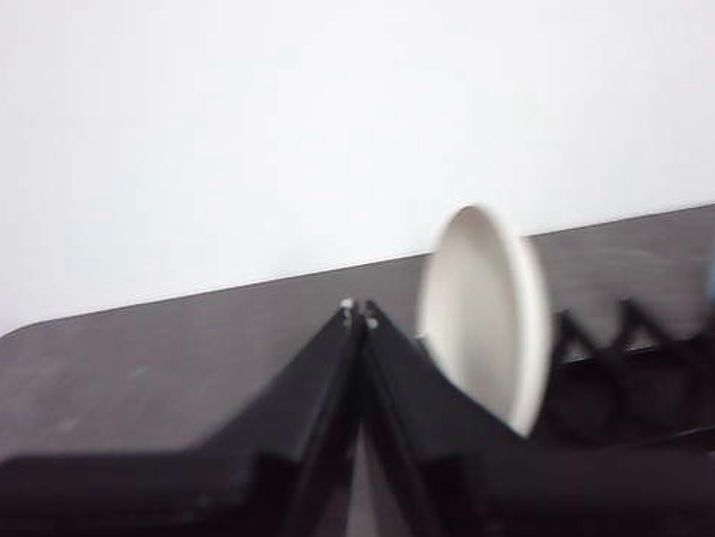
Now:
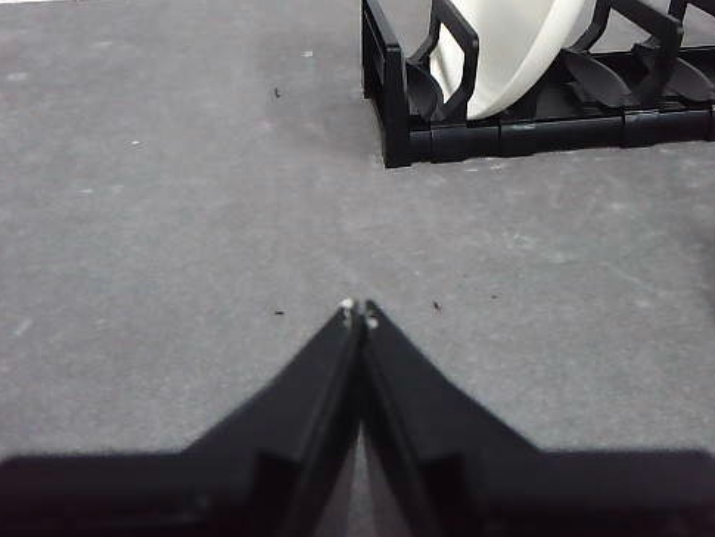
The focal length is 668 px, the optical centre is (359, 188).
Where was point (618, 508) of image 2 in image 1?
on the gripper
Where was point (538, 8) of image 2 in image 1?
[507, 377]
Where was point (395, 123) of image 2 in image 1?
hidden
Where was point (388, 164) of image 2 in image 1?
hidden
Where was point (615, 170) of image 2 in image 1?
hidden
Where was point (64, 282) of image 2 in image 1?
out of view
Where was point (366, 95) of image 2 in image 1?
hidden
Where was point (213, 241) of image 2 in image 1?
out of view
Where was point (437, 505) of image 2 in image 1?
on the gripper
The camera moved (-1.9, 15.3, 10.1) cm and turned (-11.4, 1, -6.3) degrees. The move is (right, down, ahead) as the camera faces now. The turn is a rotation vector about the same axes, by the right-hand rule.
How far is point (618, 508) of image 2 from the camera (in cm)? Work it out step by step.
In image 1: it moves with the camera, so can't triangulate
Depth ≈ 5.2 cm
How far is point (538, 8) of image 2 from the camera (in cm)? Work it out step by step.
In image 1: (507, 377)
Lens distortion: small
Without the rotation = (507, 377) rotated by (11.4, -1, 6.3) degrees = (476, 253)
Parallax in y = 253 - 8 = 245 px
Pixels from centre = 253 - 188 = 65 px
Depth = (focal length * move down - pixels from centre * move ahead) / parallax = (668 * 15.3 - 65 * 10.1) / 245 = (10220.4 - 656.5) / 245 = 9563.9 / 245 = 39.0 cm
